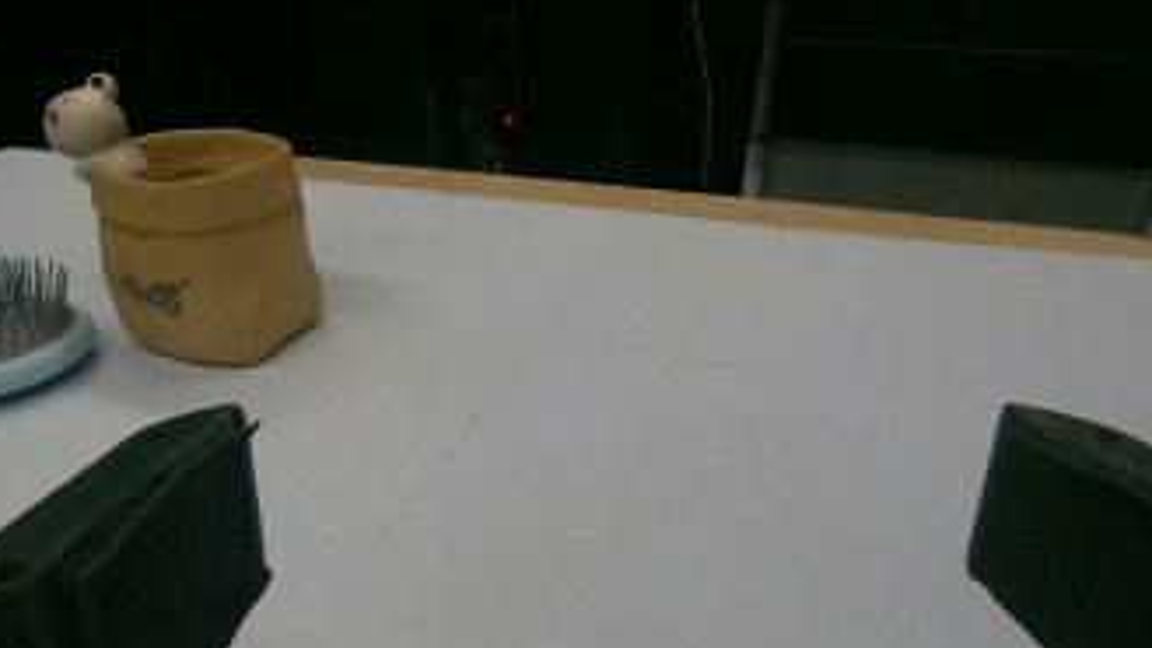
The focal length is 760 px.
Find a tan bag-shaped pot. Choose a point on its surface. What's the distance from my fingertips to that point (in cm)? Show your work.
Where the fingertips would meet: pixel (612, 457), depth ≈ 11.2 cm
Tan bag-shaped pot: pixel (204, 250), depth ≈ 27.9 cm
Ahead = object depth - fingertip depth = 27.9 - 11.2 = 16.7 cm
Right of the fingertips ≈ -13.6 cm
Down from the fingertips ≈ -6.6 cm
Distance = √(ahead² + right² + down²) = √(16.7² + (-13.6)² + (-6.6)²) = 22.5 cm
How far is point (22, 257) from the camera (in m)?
0.410
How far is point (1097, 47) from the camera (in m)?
1.351
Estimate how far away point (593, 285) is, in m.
0.361
